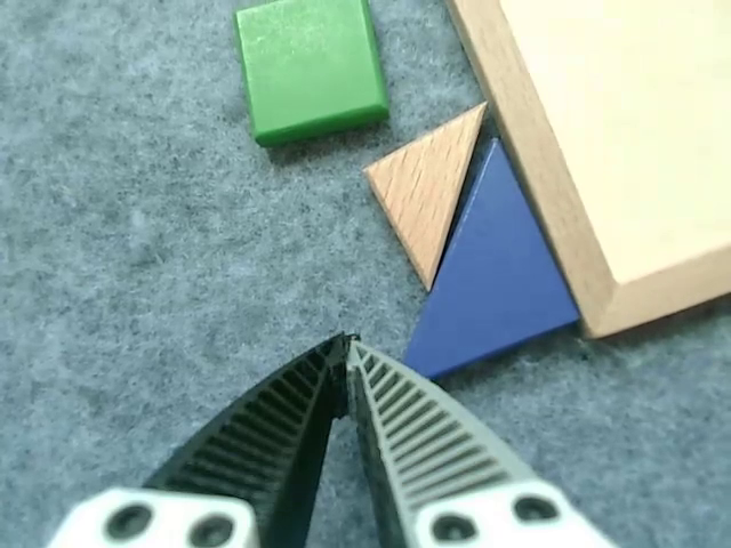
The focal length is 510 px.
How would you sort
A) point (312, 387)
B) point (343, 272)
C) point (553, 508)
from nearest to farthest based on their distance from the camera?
point (553, 508)
point (312, 387)
point (343, 272)

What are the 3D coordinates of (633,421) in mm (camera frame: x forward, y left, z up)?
(123, -64, -35)

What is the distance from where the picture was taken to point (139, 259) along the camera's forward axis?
0.459 ft

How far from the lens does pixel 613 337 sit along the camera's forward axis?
0.125 metres

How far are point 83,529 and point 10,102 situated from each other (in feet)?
0.429

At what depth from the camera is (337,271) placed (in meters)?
0.134

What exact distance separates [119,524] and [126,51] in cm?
12.5

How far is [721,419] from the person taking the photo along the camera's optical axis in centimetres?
12.1

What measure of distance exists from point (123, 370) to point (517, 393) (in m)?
0.103

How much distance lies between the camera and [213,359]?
0.448 feet

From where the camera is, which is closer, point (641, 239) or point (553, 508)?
point (553, 508)

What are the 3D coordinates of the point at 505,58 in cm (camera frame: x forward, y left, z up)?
(12.4, -3.4, 5.2)

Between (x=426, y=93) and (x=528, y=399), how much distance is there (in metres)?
0.082

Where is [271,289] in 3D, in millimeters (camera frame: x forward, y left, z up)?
(136, 25, -4)

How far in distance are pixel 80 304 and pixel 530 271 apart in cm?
11.8

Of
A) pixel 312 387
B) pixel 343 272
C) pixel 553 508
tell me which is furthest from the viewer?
pixel 343 272

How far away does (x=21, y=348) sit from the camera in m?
0.142

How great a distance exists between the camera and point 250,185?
0.139m

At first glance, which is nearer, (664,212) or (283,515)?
(283,515)

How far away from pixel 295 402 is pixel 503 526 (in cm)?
4.6

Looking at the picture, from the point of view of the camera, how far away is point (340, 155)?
0.448 ft

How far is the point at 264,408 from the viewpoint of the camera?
0.100 metres

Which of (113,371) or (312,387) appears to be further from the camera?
(113,371)
